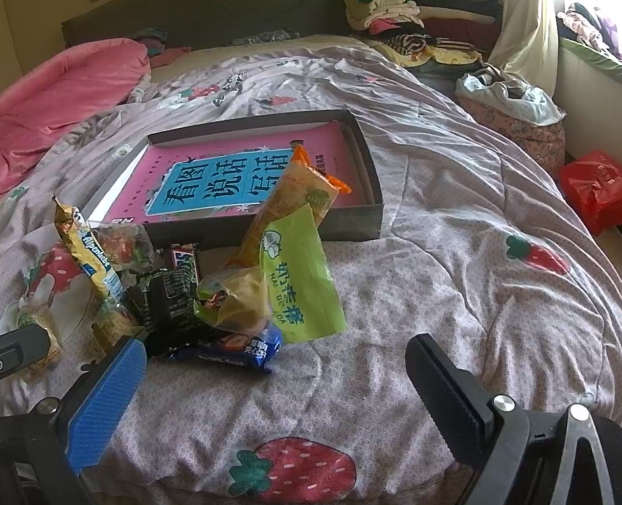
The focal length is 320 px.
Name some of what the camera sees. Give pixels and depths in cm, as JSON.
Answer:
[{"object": "pink book", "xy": [240, 155], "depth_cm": 37.6}, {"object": "black-green packet", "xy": [169, 304], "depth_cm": 19.0}, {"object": "orange packet", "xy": [297, 196], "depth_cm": 21.4}, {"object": "pink duvet", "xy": [16, 145], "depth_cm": 46.4}, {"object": "tall yellow packet", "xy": [87, 247], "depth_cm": 18.8}, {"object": "light-green packet", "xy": [297, 278], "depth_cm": 17.3}]

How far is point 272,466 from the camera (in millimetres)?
147

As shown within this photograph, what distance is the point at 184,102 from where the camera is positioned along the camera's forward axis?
1.995ft

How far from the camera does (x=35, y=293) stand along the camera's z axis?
213mm

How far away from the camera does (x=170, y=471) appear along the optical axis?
0.450 feet

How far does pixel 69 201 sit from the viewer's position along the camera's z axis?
0.333 m

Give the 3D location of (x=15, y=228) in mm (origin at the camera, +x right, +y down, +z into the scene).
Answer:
(-426, -33, 304)

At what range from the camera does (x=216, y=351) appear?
7.19 inches

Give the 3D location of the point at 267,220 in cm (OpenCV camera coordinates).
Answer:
(-3.0, -2.2, 21.8)

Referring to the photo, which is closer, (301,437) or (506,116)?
(301,437)

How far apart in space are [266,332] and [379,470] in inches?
4.32

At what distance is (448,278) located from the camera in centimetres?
22.1

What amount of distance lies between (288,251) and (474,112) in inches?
56.78

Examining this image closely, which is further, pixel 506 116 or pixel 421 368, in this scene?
pixel 506 116

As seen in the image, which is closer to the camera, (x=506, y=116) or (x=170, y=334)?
(x=170, y=334)

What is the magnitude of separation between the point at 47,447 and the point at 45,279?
27.2 cm

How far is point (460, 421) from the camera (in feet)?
0.230

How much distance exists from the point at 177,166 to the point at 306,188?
0.251 metres
